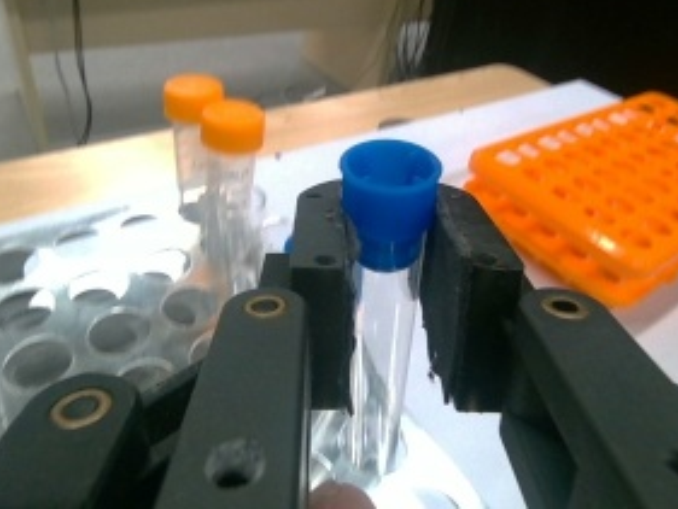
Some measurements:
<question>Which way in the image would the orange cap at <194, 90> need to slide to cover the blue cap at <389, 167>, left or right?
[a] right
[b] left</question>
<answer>[a] right</answer>
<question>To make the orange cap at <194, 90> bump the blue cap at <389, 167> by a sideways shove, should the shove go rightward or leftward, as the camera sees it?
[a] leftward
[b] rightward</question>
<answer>[b] rightward</answer>
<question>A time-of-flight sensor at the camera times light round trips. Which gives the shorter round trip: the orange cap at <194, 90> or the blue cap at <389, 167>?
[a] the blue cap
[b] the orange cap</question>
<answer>[a] the blue cap</answer>
